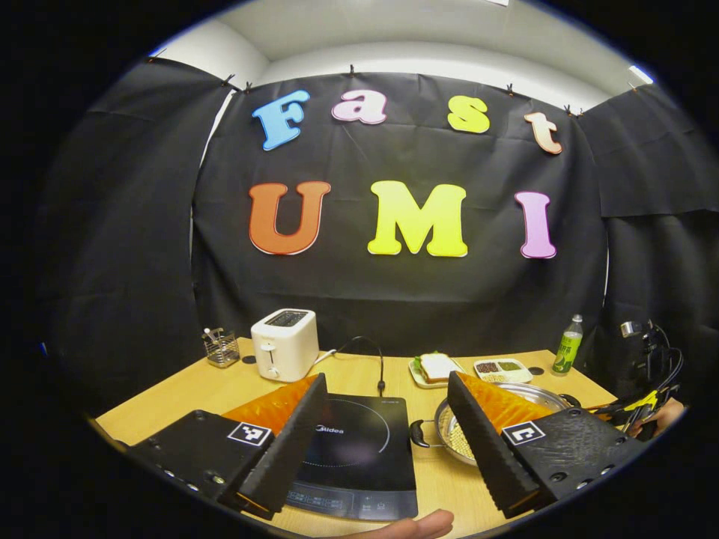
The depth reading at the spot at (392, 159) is 78 cm.
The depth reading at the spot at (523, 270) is 73 cm.
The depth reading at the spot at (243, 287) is 83 cm.
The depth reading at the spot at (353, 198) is 80 cm.
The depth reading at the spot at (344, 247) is 81 cm.
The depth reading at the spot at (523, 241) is 72 cm.
